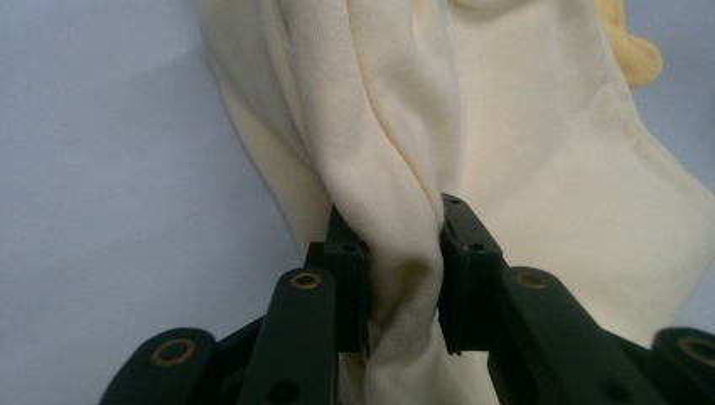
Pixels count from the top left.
Q: Is the spot at pixel (x=476, y=307) nearer than 20 centimeters to the camera or not?
A: Yes.
Q: Is the camera more than 4.9 centimeters away from the cream garment at (x=405, y=287)?
A: Yes.
Q: Range to the spot at pixel (x=49, y=232) (centimetres)? Roughly is fine.
A: About 9 centimeters from the camera.
Q: Is the spot at pixel (x=236, y=286) less than 4 centimeters away from where the picture was taken?
A: No.
Q: What's the range from the camera to the spot at pixel (x=599, y=294) (centimetres)? Roughly is fine.
A: Somewhere near 10 centimeters.
Q: the depth at the spot at pixel (x=213, y=41) (centimetres)? Roughly is fine.
A: The camera is 9 centimeters from the spot at pixel (x=213, y=41).
Q: How much distance lies between the spot at pixel (x=599, y=294) and the cream garment at (x=405, y=287), point to point (centimetres)? Roughly is fine.
A: Estimated: 6 centimeters.
Q: what is distance of the spot at pixel (x=478, y=235) to the camera
I need it in centimetres. Roughly is fine.
A: Roughly 8 centimeters.
